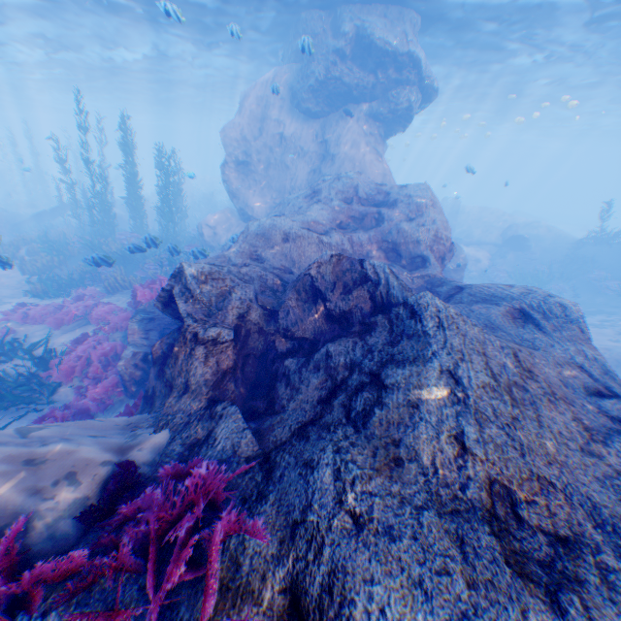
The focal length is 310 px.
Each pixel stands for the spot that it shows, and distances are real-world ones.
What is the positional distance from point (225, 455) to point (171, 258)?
13.2 m

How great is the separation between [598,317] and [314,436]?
753 inches

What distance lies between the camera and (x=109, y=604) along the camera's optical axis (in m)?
2.20

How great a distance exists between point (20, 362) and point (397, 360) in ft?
36.4

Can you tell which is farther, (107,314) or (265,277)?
(107,314)

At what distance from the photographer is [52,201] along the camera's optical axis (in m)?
33.3

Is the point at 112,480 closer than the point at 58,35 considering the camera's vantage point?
Yes

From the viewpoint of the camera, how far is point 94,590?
88.6 inches

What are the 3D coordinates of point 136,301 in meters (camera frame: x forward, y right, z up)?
(9.65, -5.41, 0.29)

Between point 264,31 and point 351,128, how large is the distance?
8.40 meters

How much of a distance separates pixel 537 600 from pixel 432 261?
810 centimetres

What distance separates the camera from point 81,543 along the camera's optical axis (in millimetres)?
2572

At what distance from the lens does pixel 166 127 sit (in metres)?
66.6

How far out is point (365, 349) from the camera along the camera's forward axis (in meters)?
4.44

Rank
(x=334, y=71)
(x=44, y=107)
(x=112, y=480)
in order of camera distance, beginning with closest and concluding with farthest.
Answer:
(x=112, y=480), (x=334, y=71), (x=44, y=107)

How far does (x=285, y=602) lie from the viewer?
2.18m

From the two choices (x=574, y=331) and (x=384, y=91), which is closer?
(x=574, y=331)

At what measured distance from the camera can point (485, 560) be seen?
222cm

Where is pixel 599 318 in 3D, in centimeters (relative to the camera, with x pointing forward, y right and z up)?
(1539, 1431, -41)

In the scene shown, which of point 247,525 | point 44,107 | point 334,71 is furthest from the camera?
point 44,107

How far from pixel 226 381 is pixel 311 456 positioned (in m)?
2.21

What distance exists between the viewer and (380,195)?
1185cm

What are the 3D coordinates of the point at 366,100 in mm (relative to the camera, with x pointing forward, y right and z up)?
(15695, 2820, 10619)
